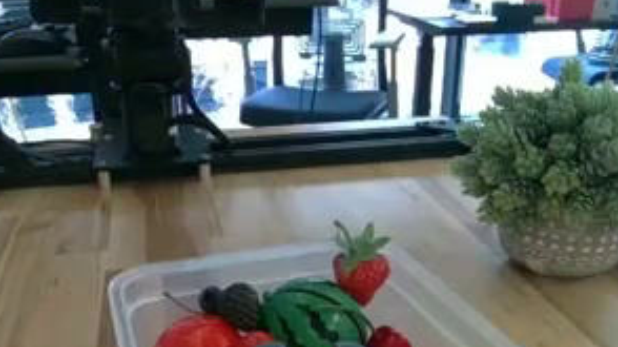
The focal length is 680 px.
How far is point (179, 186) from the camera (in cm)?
78.8
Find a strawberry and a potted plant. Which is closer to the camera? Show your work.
Strawberry: pixel (358, 263), depth ~ 40.3 cm
Potted plant: pixel (564, 167), depth ~ 47.3 cm
Depths: 40.3 < 47.3
Closer to the camera: strawberry
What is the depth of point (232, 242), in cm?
62.9
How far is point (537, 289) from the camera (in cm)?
52.4
